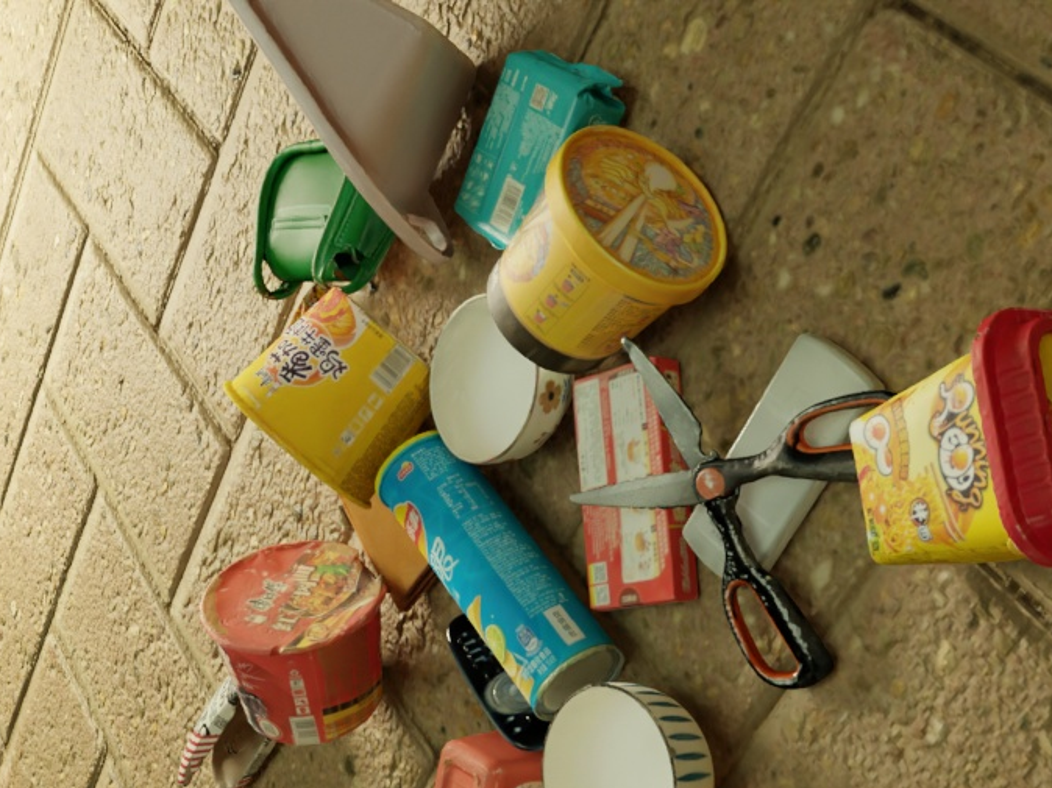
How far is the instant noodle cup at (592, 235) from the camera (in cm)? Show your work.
Edges: (675, 155), (536, 364)
Physical size across the view ≈ 15.4 cm
Size in pixels = √((675 - 536)² + (364 - 155)²) = 251 px
Focal length ≈ 1430 px
Depth = focal length · physical size / size in pixels = 1430 · 15.4 / 251 = 87.7 cm
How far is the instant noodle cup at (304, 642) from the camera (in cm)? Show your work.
Edges: (293, 542), (293, 745)
Physical size across the view ≈ 15.5 cm
Size in pixels = 745 - 542 = 203 px
Depth = focal length · physical size / size in pixels = 1430 · 15.5 / 203 = 109.2 cm
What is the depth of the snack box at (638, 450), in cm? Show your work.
Edges: (622, 363), (644, 606)
Physical size across the view ≈ 15.5 cm
Size in pixels = √((644 - 622)² + (606 - 363)²) = 244 px
Depth = focal length · physical size / size in pixels = 1430 · 15.5 / 244 = 90.8 cm
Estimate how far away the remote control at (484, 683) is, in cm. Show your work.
Edges: (447, 628), (539, 749)
Physical size across the view ≈ 10.4 cm
Size in pixels = √((539 - 447)² + (749 - 628)²) = 152 px
Depth = focal length · physical size / size in pixels = 1430 · 10.4 / 152 = 97.8 cm
